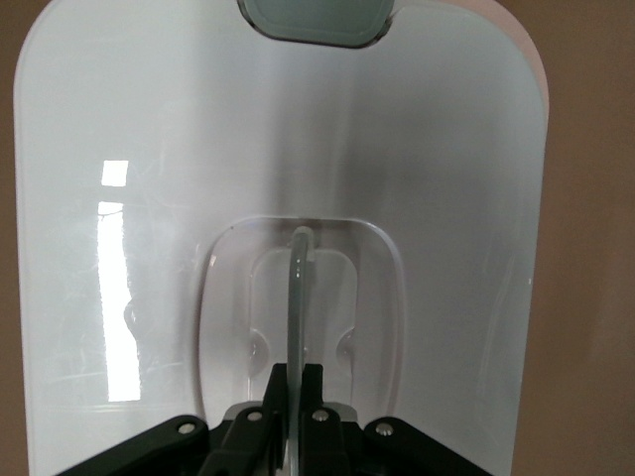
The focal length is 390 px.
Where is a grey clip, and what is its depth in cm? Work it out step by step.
Position in the image: (312, 20)
Opposite edges: (250, 24), (385, 24)
Span in pixels = 385 - 250 = 135 px
Real span: about 6.2 cm
Distance from the camera = focal length * real span / span in pixels = 390 * 6.2 / 135 = 17.9 cm
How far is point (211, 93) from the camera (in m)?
0.177
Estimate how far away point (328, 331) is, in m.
0.194
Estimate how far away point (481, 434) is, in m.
0.207
